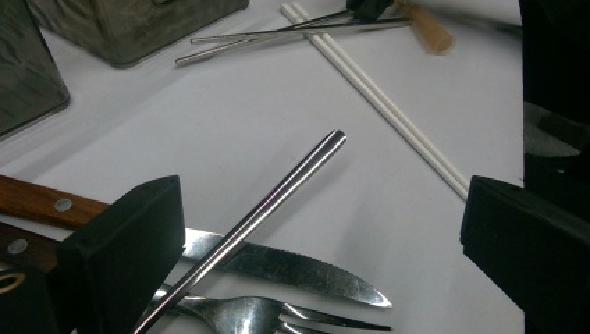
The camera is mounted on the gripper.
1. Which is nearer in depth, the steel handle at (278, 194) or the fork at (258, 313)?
the fork
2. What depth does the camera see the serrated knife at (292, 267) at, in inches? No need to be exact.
5 inches
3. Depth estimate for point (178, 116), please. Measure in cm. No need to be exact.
18 centimetres
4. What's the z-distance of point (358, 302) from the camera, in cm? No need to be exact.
13 centimetres
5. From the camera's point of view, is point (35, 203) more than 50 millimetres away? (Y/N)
Y
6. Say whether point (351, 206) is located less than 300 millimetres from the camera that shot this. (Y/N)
Y
